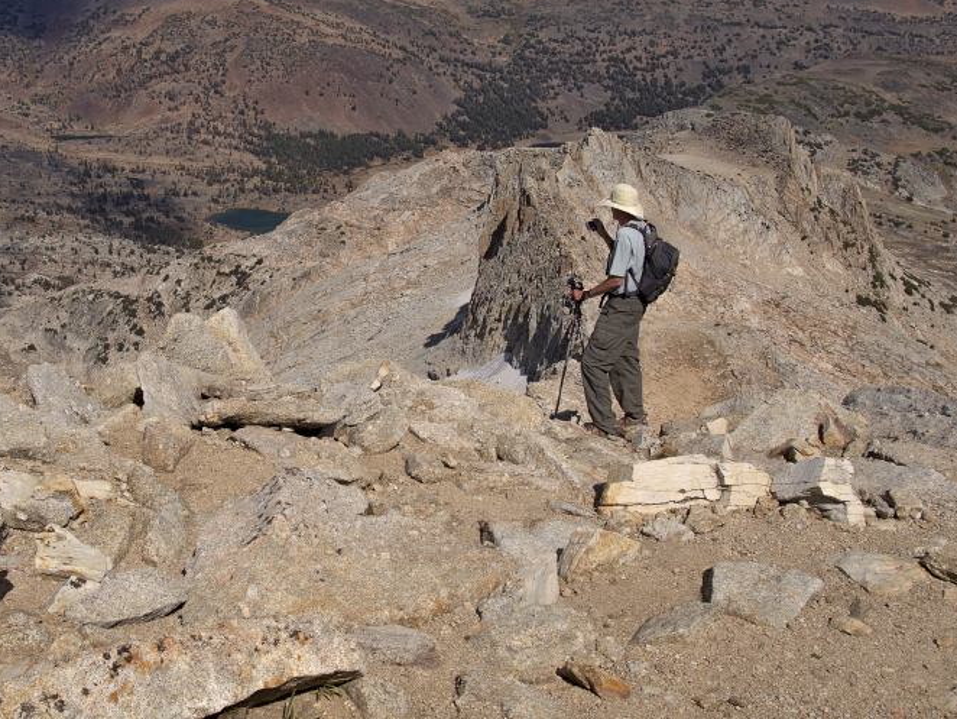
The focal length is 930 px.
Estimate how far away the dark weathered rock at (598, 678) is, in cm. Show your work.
Edge pixels: (562, 665), (627, 697)
Real span: about 33.1 cm
Span in pixels = sqrt((627 - 562)^2 + (697 - 665)^2) = 72 px
Distance from the camera = focal length * real span / span in pixels = 930 * 33.1 / 72 = 427.5 cm
